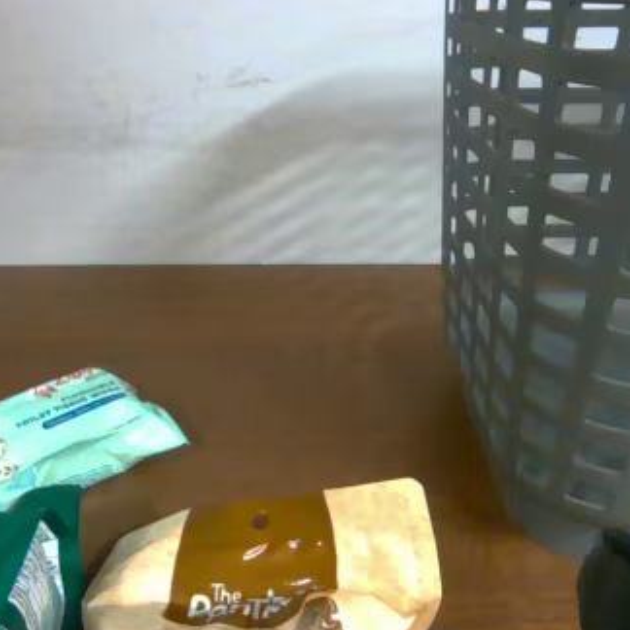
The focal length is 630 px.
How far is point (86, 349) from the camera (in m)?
0.491
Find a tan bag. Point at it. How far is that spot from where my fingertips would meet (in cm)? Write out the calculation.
Where the fingertips would meet: pixel (271, 569), depth ≈ 9.5 cm
Tan bag: pixel (267, 595), depth ≈ 24.3 cm
Forward = object depth − fingertip depth = 24.3 − 9.5 = 14.8 cm
Right of the fingertips ≈ -0.3 cm
Down from the fingertips ≈ 6.3 cm
Distance = √(forward² + right² + down²) = √(14.8² + (-0.3)² + 6.3²) = 16.1 cm
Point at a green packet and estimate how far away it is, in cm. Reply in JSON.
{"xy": [69, 432], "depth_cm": 34.4}
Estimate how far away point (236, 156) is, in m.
0.572
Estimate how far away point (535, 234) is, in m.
0.239
